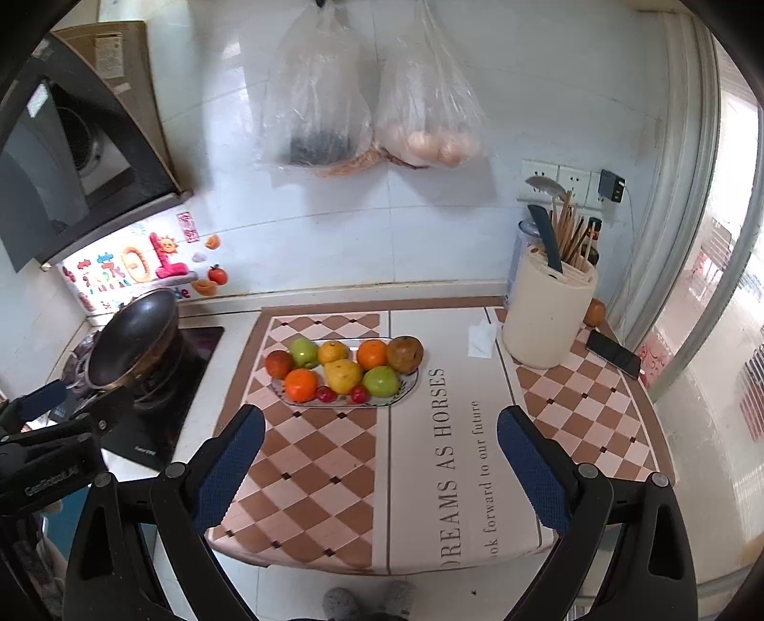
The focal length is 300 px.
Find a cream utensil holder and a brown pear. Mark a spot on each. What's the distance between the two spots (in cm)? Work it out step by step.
Cream utensil holder: pixel (549, 314), depth ~ 44.5 cm
Brown pear: pixel (405, 354), depth ~ 48.9 cm
Gap across the image ~ 25.6 cm
Depth gap = 48.9 - 44.5 = 4.4 cm
Distance = sqrt(gap across the image**2 + depth gap**2) = sqrt(25.6**2 + 4.4**2) = 26.0 cm
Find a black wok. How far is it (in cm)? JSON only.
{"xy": [134, 339], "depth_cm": 57.3}
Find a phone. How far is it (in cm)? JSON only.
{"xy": [614, 352], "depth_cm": 51.7}
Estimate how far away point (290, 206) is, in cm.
55.2
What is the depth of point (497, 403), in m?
0.488
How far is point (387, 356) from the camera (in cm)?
51.3
